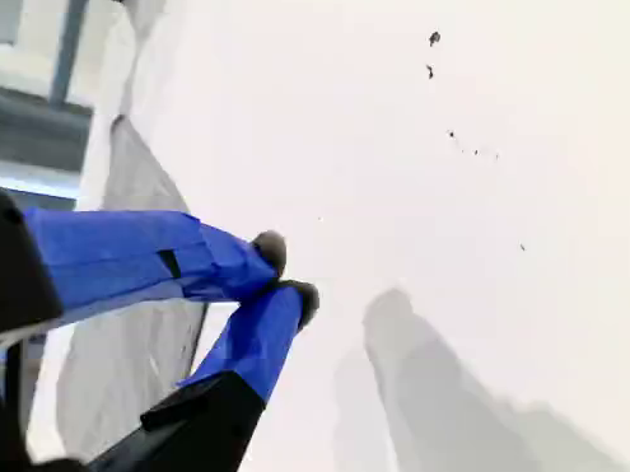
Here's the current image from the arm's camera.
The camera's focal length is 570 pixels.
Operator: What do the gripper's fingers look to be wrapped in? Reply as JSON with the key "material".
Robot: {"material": "tape"}
Operator: The spot @ column 129, row 350 — depth, in metres?
Robot: 0.416 m
Operator: What's the z-distance of the spot at pixel column 523, row 220 from the camera, in metres?
Robot: 0.121 m
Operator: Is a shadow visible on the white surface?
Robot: Yes, a grey one.
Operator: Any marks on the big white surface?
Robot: It has a few small, scattered dark specks on it.
Operator: Which one is closer to the lens, the spot at pixel column 574, row 172 or the spot at pixel column 442, row 332, in this image?
Robot: the spot at pixel column 574, row 172
Operator: Find the distance between the spot at pixel column 175, row 183 and the camera. [metres]
Robot: 0.378 m
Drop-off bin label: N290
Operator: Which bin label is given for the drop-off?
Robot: The drop-off bin label is N290.
